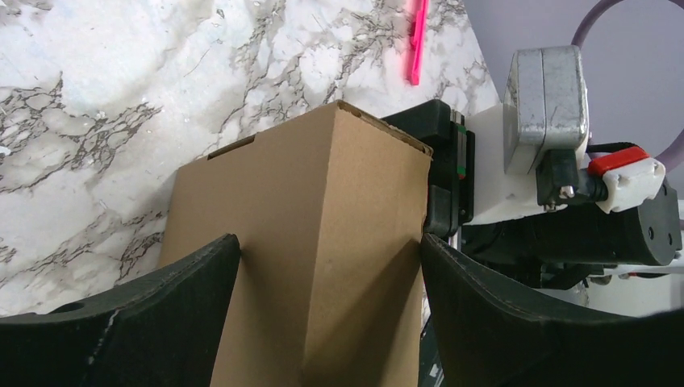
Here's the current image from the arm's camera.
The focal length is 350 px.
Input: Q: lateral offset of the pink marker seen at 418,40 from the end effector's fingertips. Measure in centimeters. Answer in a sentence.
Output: Relative to the jaws, the side-to-side position of the pink marker seen at 418,40 is 11.1 cm right.
